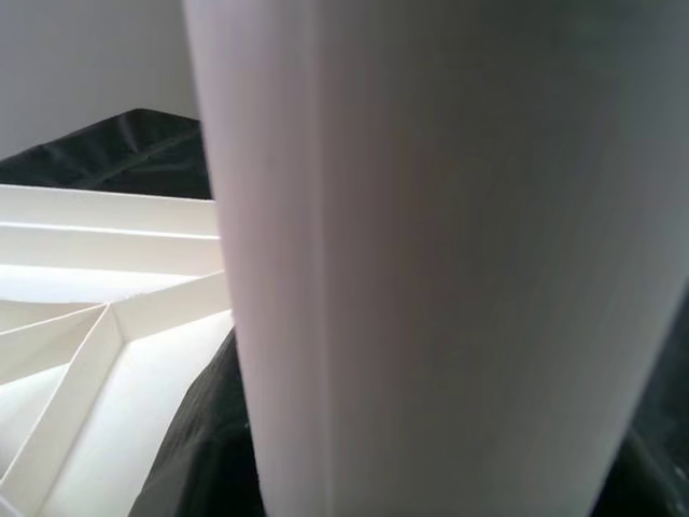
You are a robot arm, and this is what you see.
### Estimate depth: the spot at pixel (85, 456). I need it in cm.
Roughly 19.5 centimeters

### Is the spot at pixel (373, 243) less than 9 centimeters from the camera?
Yes

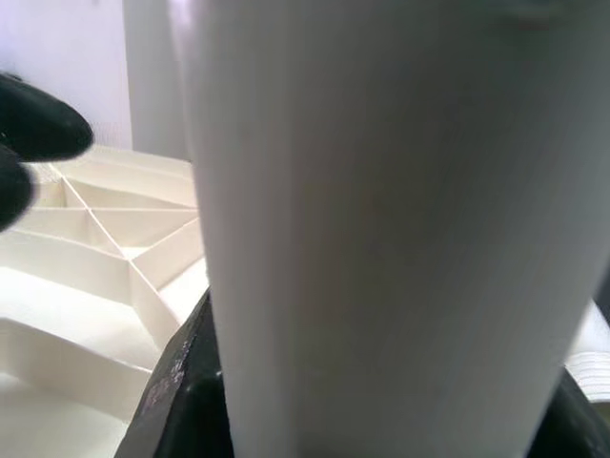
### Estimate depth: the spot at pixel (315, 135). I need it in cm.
Roughly 4.4 centimeters

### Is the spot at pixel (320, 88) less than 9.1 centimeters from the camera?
Yes

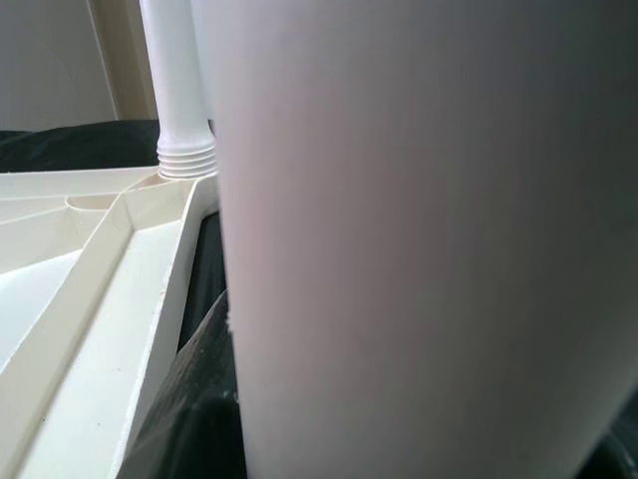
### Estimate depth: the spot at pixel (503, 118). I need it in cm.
Roughly 5.0 centimeters

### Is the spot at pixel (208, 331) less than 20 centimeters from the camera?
Yes

